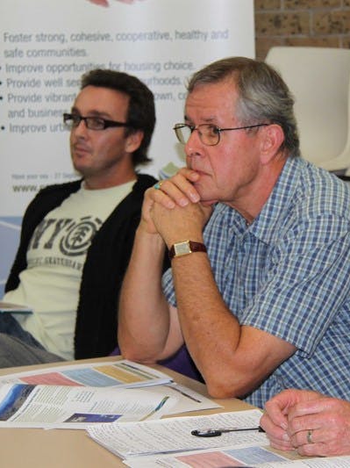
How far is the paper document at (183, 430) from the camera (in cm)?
309.5
